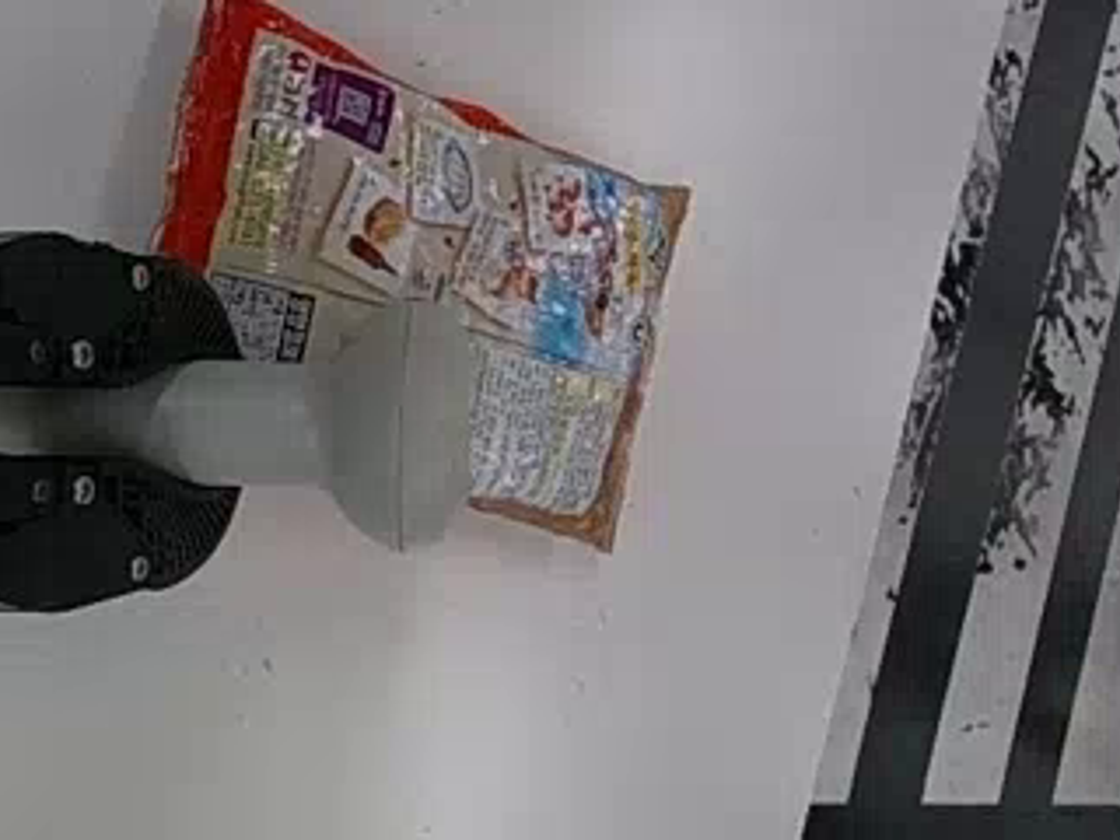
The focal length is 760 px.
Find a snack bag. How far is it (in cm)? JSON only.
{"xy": [369, 197], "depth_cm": 26.4}
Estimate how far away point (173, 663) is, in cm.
28.5
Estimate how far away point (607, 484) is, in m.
0.335
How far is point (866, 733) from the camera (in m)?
1.816
